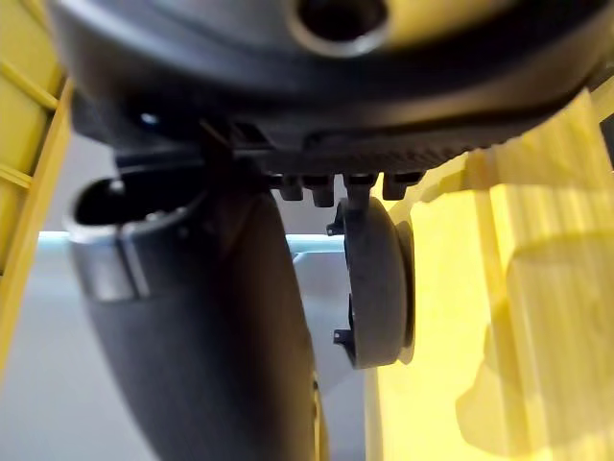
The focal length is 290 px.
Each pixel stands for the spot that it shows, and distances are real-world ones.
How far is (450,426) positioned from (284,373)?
75 mm

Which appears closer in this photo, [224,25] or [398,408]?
[224,25]

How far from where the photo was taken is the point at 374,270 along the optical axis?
0.430 feet

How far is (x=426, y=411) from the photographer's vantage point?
0.381ft

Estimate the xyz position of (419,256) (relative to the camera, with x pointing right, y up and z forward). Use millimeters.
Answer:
(44, -9, 121)

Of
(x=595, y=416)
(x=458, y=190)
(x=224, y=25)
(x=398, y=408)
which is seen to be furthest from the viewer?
(x=398, y=408)

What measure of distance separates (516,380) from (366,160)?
0.208ft

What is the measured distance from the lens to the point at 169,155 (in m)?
0.044

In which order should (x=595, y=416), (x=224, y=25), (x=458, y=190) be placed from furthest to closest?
(x=458, y=190) > (x=595, y=416) > (x=224, y=25)

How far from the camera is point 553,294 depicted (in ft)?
0.216

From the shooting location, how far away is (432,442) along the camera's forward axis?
0.359ft

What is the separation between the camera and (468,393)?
0.301 ft

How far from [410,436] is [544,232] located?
0.331 feet

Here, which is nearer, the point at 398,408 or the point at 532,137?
the point at 532,137

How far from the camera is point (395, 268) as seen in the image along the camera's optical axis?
0.129m

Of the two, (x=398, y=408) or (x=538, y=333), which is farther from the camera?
(x=398, y=408)

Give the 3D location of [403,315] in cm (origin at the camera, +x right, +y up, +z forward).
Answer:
(4.2, -3.8, 13.7)

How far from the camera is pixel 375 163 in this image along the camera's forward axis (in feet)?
0.224

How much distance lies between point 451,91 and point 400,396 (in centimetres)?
13.7

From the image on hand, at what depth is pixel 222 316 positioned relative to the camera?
49mm

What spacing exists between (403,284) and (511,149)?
0.073 meters

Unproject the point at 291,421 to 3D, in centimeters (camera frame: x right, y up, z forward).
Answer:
(-0.5, -4.4, 6.9)

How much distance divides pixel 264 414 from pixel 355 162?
58 millimetres
